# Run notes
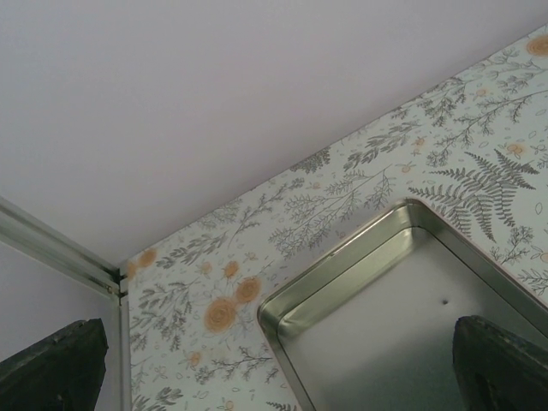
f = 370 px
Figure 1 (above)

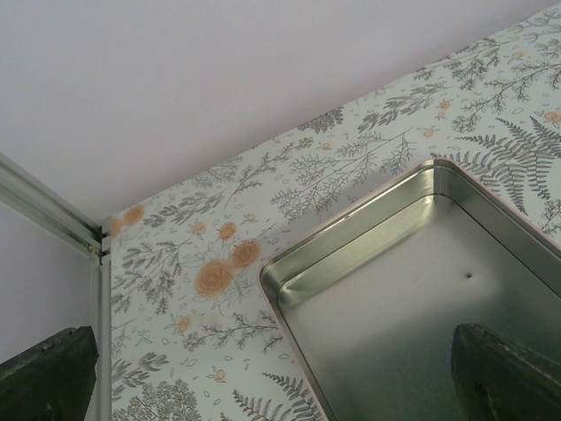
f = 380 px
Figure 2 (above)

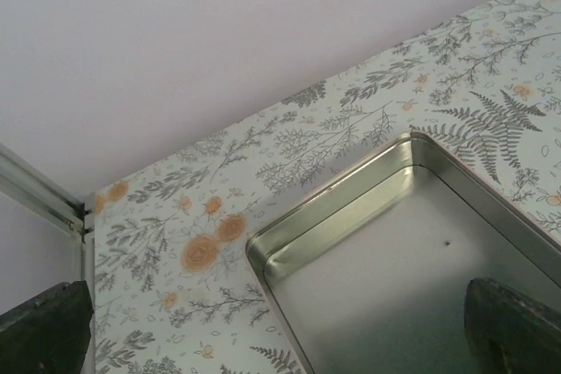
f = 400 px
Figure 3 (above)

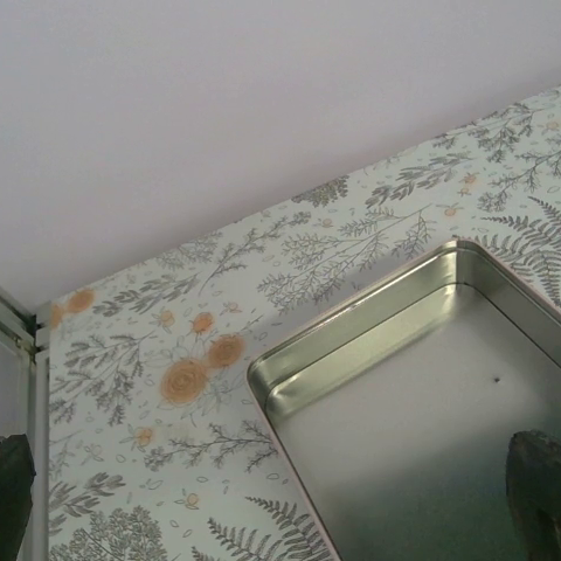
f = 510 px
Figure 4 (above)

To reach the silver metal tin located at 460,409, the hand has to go right.
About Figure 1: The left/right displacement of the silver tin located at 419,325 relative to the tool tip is 0.125 m to the right.
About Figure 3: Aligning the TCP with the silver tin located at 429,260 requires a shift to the right.
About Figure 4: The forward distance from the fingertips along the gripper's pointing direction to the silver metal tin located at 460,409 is 0.193 m.
